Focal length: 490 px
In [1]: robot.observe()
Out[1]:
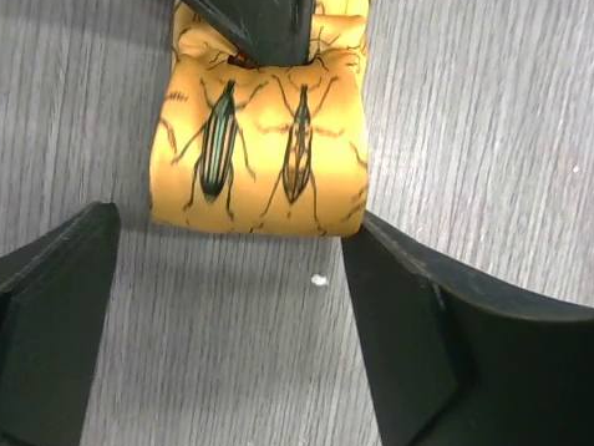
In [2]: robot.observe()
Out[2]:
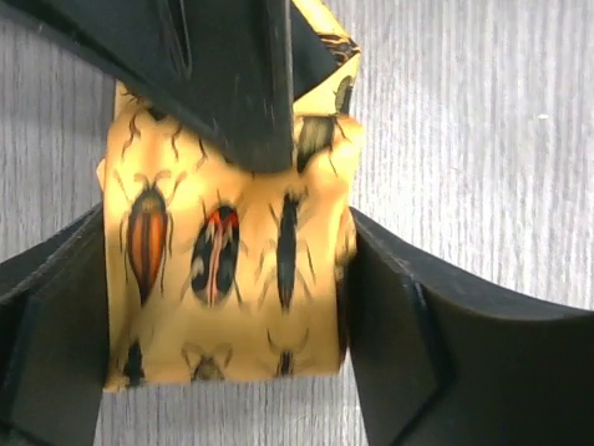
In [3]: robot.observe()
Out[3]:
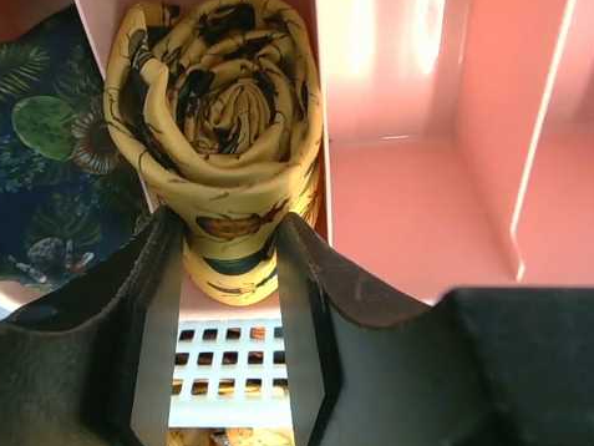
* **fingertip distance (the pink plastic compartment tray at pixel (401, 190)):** 0.076 m
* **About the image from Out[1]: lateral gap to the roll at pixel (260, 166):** right 0.008 m
